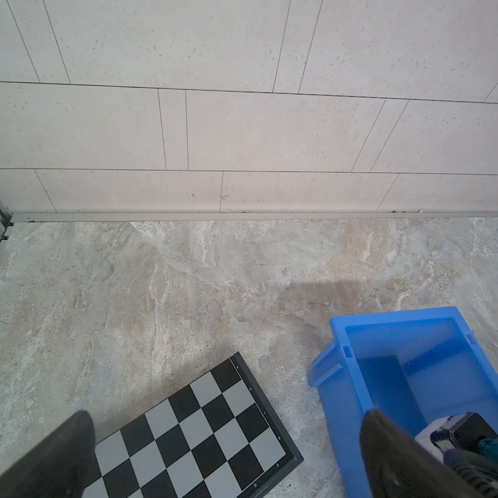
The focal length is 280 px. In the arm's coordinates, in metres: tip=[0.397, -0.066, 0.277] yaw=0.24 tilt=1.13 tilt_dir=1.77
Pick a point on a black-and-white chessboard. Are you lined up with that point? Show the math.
Black-and-white chessboard: pixel (199, 430)
Spot straight below the gripper: (213, 460)
Gap right in the picture: about -0.015 m
Gap up in the picture: about 0.023 m
Picture right, in the arm's axes = (cos(yaw), sin(yaw)) = (cos(0.24), sin(0.24)) = (0.971, 0.238)
Picture up, in the arm's axes = (-sin(yaw), cos(yaw)) = (-0.238, 0.971)
Move = gap right * picture right + gap up * picture up = -0.015 * (0.971, 0.238) + 0.023 * (-0.238, 0.971) = (-0.020, 0.019) m
Target = tip + move = (0.397, -0.066) + (-0.020, 0.019) = (0.377, -0.047) m
Length of the move = sqrt((-0.020)^2 + 0.019^2) = 0.028 m
Lined up (within 0.02 m)? 0.028 >= 0.02, so no
